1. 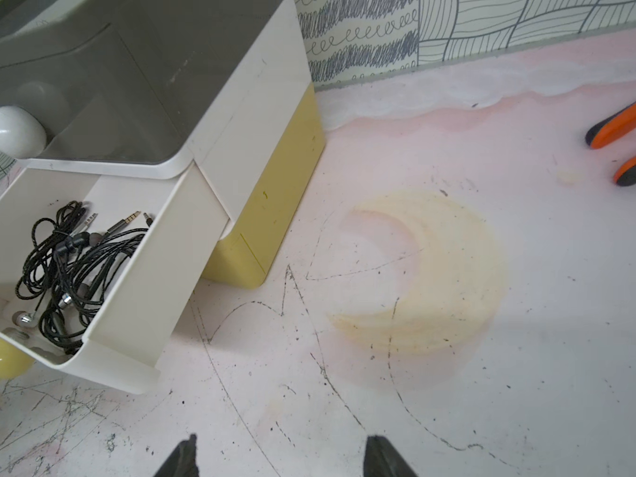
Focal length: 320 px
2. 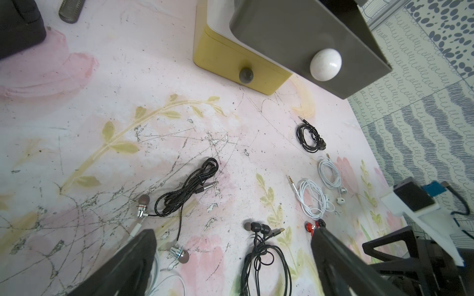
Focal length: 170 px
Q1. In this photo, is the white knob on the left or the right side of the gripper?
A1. right

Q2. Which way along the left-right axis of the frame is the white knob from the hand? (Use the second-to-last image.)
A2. left

